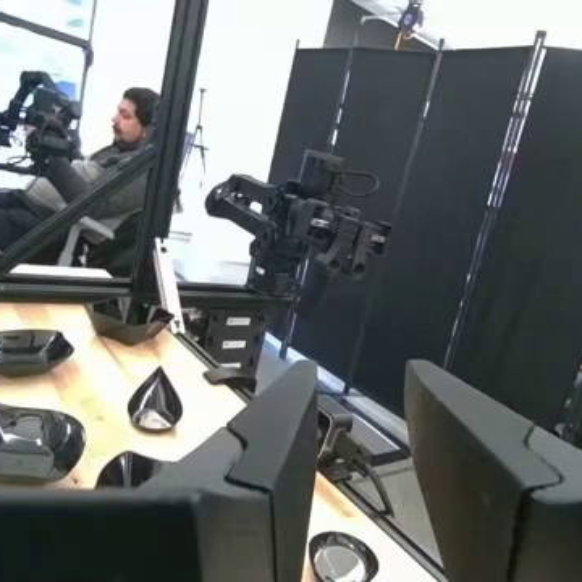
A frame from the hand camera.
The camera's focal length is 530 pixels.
Input: How much approach distance remains between the fingertips and the squarish black dish at (x=16, y=443) in inches? Round it. Return JSON.
Output: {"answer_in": 9}
Input: Is the gripper more to the left than the squarish black dish at (x=16, y=443) is? Return JSON.
Output: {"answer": false}
Input: Need the vertical delta between the gripper's pointing axis and the squarish black dish at (x=16, y=443) in end-effector coordinates. (in inches) Round it. Return JSON. Positive means down.
Output: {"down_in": 7}
